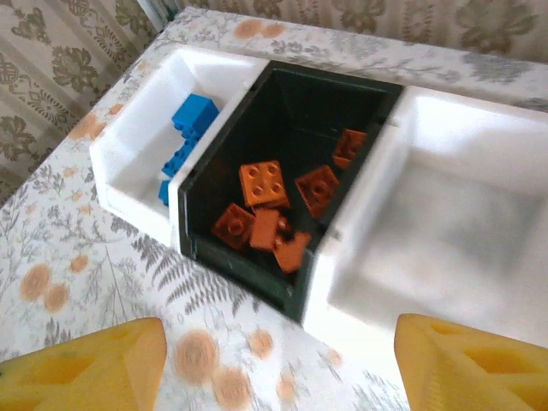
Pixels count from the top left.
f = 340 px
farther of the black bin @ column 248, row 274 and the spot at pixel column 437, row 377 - the black bin @ column 248, row 274
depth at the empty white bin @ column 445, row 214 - 264 mm
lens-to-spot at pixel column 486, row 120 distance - 216 mm
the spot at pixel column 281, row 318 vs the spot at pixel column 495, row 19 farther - the spot at pixel column 495, row 19
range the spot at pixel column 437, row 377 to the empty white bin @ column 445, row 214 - 219 mm
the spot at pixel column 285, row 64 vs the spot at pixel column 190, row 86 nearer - the spot at pixel column 285, row 64
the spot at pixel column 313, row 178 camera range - 292 mm
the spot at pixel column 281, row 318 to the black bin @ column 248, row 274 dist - 50 mm
